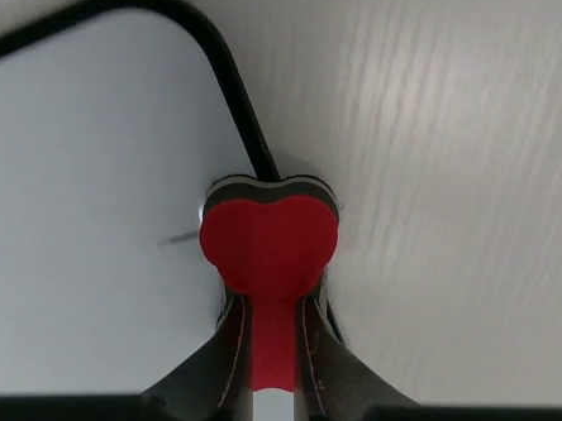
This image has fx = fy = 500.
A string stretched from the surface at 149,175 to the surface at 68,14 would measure 1.8 inches.
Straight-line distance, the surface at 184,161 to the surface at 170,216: 0.7 inches.
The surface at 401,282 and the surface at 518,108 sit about 2.5 inches from each other.
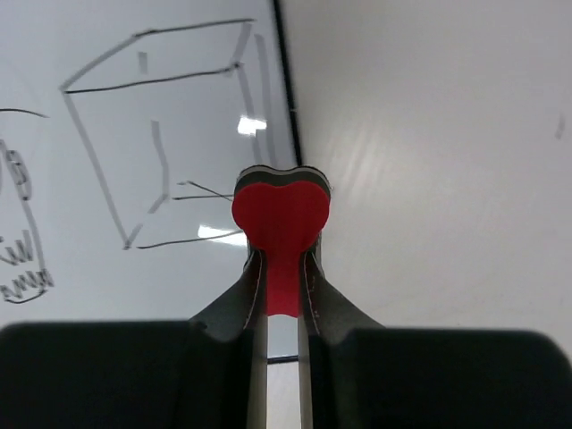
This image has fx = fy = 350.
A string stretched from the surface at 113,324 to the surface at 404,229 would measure 8.3 inches.
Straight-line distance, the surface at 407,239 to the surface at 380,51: 4.5 inches.
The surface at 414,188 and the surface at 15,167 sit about 9.7 inches from each other.
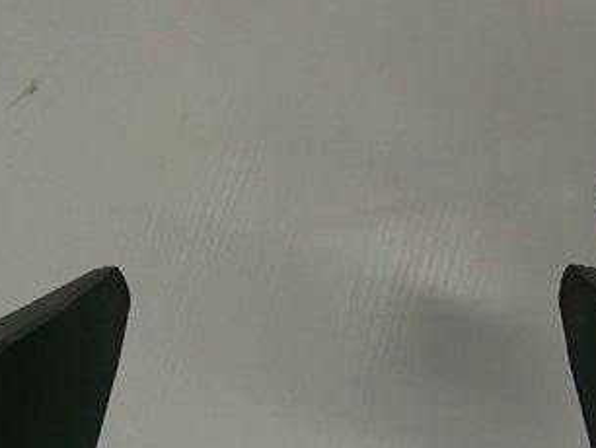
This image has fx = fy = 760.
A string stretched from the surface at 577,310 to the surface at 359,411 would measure 9.2 inches.
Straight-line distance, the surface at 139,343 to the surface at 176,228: 2.4 inches.
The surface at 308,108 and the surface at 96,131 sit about 4.7 inches from each other.
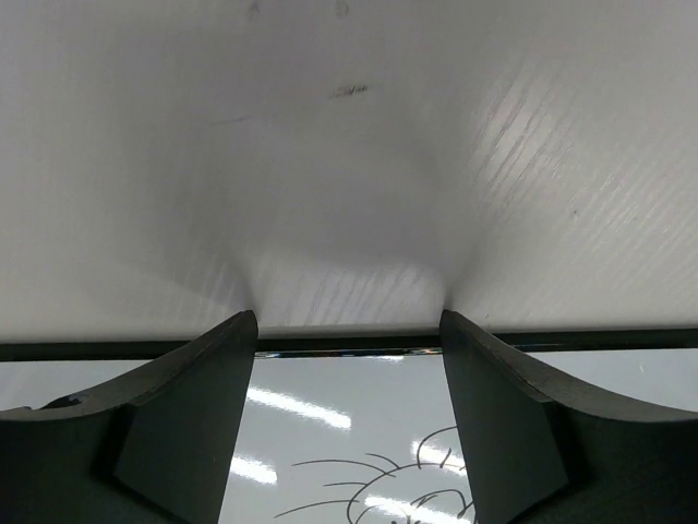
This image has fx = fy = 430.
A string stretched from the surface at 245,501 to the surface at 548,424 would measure 8.6 inches.
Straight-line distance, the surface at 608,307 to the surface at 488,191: 2.6 inches.
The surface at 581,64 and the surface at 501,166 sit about 1.2 inches from each other.
